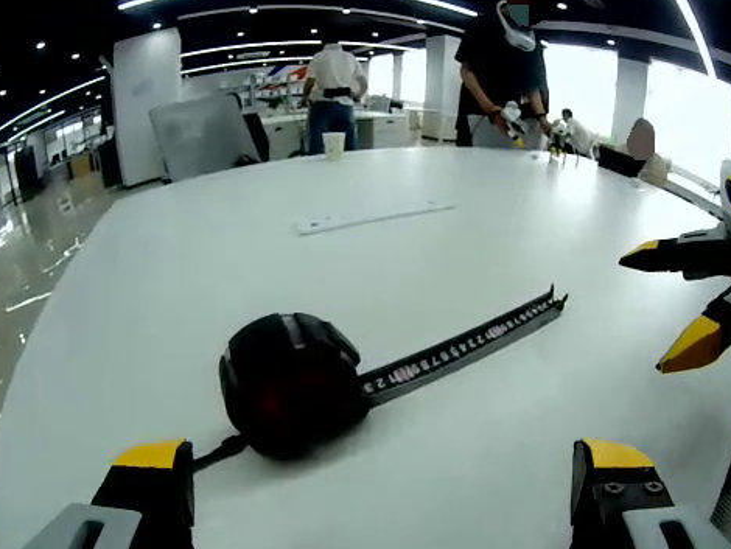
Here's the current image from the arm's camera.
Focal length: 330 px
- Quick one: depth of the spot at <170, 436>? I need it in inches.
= 7.8
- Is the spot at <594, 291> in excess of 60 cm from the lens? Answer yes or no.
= No
